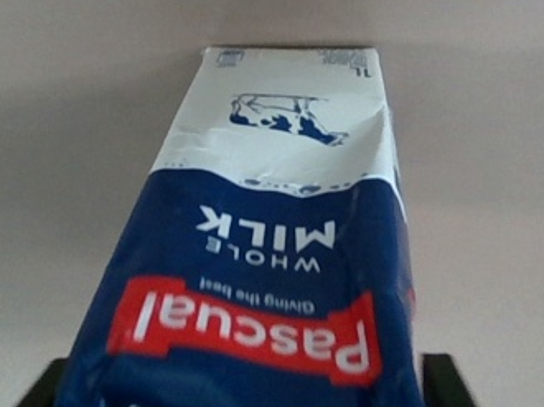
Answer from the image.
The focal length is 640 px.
### i need the depth for the spot at pixel (437, 159)
roughly 0.299 m

### Kindly provide the distance between the spot at pixel (409, 99) and the spot at pixel (437, 159).
roughly 0.035 m

### The spot at pixel (233, 116) vs the spot at pixel (503, 290): is the first one nearer the camera?
yes

### Is the spot at pixel (411, 122) farther from the camera than the spot at pixel (46, 244), or is it the other way around?
the spot at pixel (46, 244)

### Determine the distance from the spot at pixel (411, 122) to the spot at pixel (46, 244).
roughly 0.200 m

### What's the z-distance of the spot at pixel (409, 99) from the camera?
roughly 0.283 m

